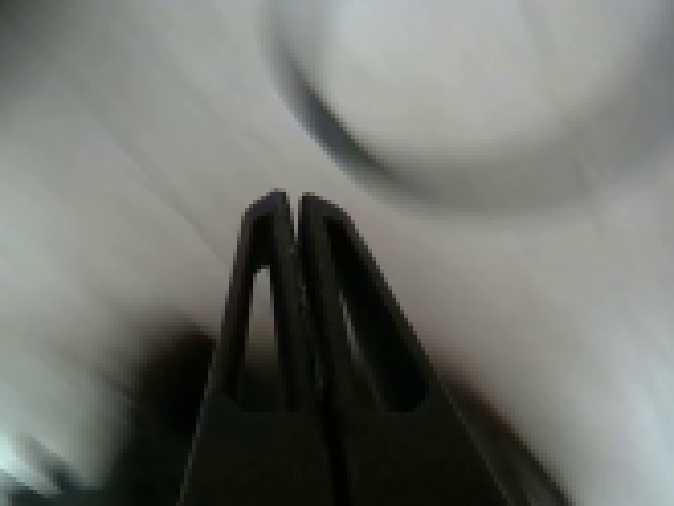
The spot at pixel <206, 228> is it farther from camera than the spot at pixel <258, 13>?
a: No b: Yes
b
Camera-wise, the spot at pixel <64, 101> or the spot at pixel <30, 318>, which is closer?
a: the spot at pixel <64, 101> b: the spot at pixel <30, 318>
a
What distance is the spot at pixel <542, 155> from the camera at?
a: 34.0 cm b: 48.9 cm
b
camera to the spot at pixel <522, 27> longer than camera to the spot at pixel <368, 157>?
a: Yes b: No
b
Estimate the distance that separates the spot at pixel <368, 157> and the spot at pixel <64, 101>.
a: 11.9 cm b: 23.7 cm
b
